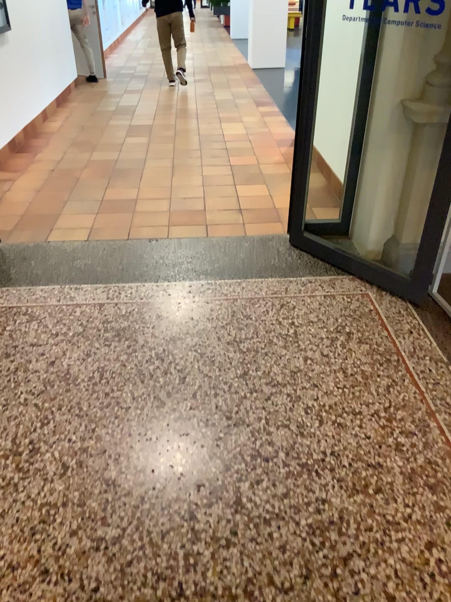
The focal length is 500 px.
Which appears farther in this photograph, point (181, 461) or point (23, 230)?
point (23, 230)

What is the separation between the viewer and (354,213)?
9.57 ft

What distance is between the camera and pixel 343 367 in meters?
2.12

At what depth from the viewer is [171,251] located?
2.99m

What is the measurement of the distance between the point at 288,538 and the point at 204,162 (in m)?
3.52

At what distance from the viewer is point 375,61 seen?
246cm

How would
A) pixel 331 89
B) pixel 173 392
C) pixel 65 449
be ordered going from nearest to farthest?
pixel 65 449
pixel 173 392
pixel 331 89

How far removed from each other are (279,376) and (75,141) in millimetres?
3856

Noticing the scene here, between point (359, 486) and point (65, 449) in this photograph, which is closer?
point (359, 486)

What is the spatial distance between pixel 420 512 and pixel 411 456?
0.22 meters

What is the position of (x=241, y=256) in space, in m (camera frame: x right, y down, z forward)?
(0.10, -0.22, 2.94)

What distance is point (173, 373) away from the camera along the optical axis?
209cm

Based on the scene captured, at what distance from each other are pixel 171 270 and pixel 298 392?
3.74 ft

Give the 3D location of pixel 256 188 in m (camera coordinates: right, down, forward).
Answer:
(0.25, -0.83, 3.89)

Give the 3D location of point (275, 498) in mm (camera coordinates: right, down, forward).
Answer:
(160, 647, 1587)

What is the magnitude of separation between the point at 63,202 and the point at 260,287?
5.94 feet

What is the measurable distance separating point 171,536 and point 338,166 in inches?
113

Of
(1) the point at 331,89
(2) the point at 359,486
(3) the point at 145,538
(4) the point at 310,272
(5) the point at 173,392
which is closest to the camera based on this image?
(3) the point at 145,538

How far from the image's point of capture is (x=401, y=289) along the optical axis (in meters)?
2.54

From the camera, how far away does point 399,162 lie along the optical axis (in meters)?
2.57

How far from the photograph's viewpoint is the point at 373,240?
2.84 m

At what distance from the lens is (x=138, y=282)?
2.71 meters

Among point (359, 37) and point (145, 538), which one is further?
point (359, 37)
